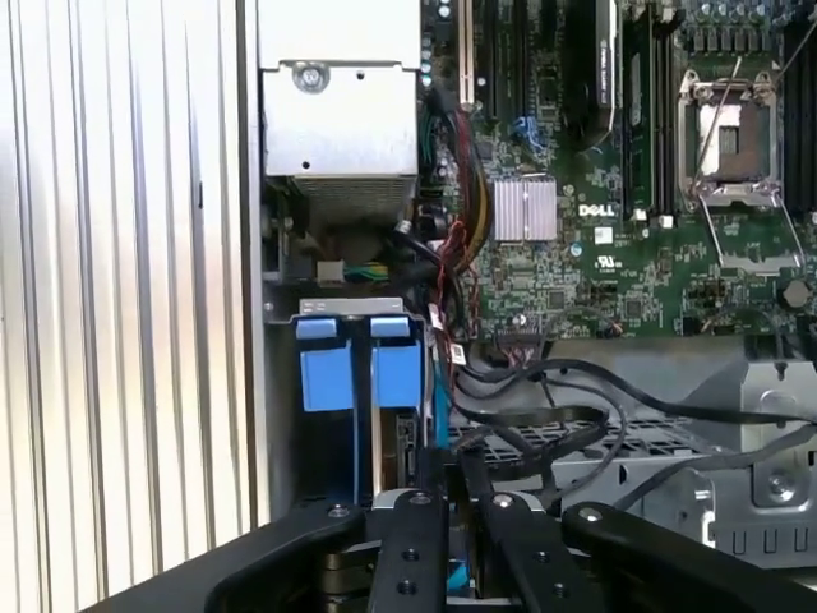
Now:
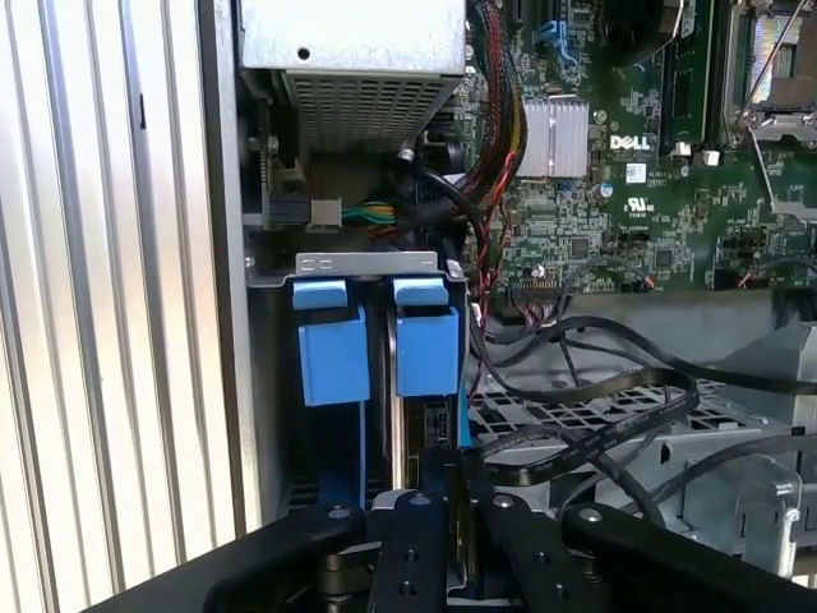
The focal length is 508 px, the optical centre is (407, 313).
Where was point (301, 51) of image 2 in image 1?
[304, 163]
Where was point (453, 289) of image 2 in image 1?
[415, 325]
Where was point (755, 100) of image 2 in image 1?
[705, 172]
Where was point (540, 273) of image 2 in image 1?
[521, 322]
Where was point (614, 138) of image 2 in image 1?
[582, 207]
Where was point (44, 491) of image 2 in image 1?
[105, 498]
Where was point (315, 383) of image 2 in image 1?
[312, 395]
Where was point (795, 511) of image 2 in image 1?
[711, 513]
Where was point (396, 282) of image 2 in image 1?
[372, 320]
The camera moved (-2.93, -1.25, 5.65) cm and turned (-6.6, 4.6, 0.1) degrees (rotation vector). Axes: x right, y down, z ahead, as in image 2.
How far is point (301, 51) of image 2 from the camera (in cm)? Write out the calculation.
Match in image 1: (304, 163)
Lens distortion: small
Corrected for the turn = (304, 163) rotated by (6.6, -4.6, -0.1) degrees = (255, 93)
Disparity in x = 255 - 301 = -46 px
Pixels from centre = 255 - 407 = -152 px
Depth = (focal length × move right - pixels from centre × move ahead) / disparity = (508 × (-2.93) - (-152) × 5.65) / (-46) = (-1488.44 - (-858.8)) / (-46) = -629.64 / (-46) = 13.7 cm
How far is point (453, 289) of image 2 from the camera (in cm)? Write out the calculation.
Match in image 1: (415, 325)
Lens distortion: small
Corrected for the turn = (415, 325) rotated by (6.6, -4.6, -0.1) degrees = (374, 266)
Disparity in x = 374 - 453 = -79 px
Pixels from centre = 374 - 407 = -33 px
Depth = (focal length × move right - pixels from centre × move ahead) / disparity = (508 × (-2.93) - (-33) × 5.65) / (-79) = (-1488.44 - (-186.45)) / (-79) = -1301.99 / (-79) = 16.5 cm
